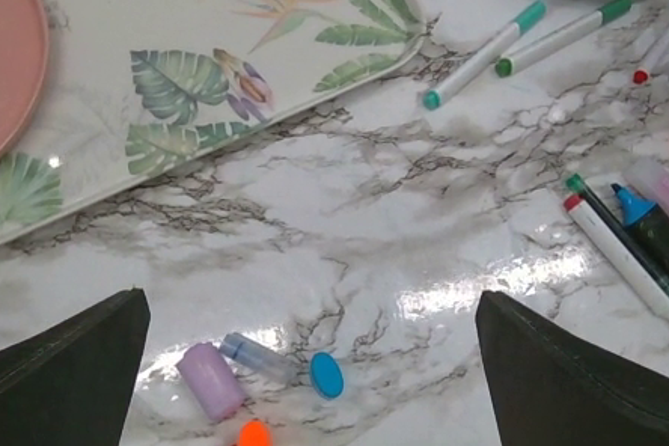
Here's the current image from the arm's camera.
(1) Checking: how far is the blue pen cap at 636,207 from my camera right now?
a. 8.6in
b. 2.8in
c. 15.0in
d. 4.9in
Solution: c. 15.0in
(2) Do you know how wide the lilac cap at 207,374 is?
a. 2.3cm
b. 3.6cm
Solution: a. 2.3cm
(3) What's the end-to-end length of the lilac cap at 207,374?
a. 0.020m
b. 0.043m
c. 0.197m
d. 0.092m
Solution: b. 0.043m
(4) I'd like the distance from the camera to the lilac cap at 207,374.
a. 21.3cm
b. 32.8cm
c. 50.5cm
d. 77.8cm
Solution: b. 32.8cm
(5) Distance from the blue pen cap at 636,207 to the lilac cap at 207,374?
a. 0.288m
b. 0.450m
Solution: a. 0.288m
